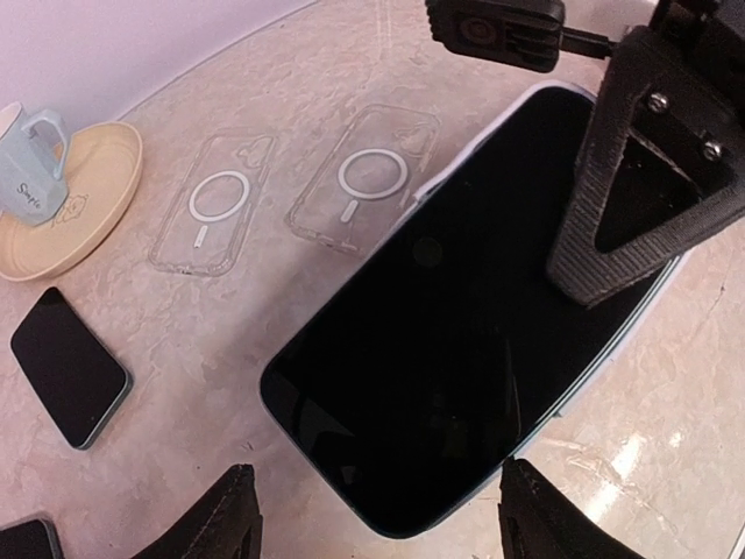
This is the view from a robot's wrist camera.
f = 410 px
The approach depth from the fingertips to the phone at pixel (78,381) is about 12.0 cm.
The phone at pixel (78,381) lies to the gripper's left.
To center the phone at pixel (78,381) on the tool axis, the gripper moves 21.3 cm left and 8.2 cm down.
